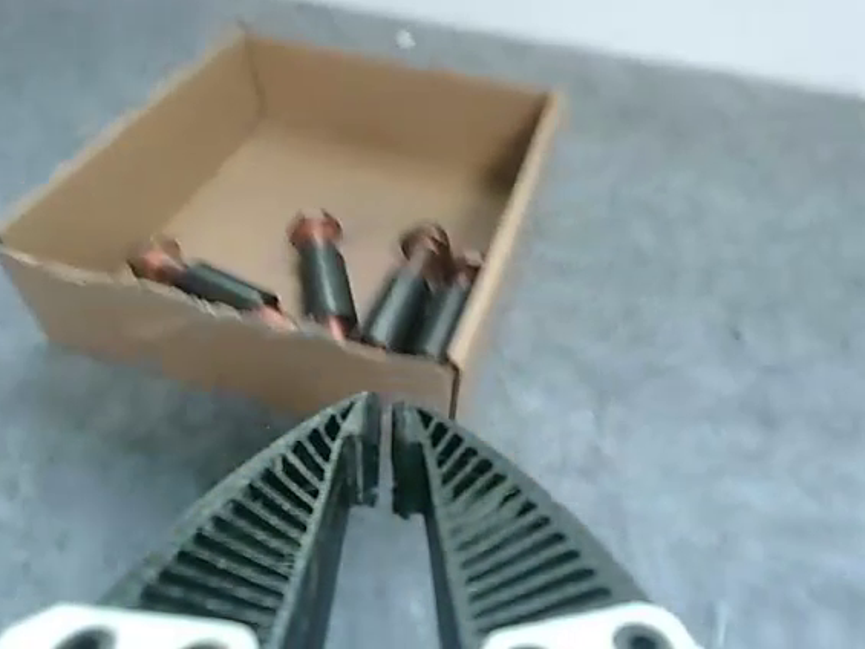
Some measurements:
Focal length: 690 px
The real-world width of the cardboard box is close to 15.6 centimetres.
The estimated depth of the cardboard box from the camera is 34.4 centimetres.
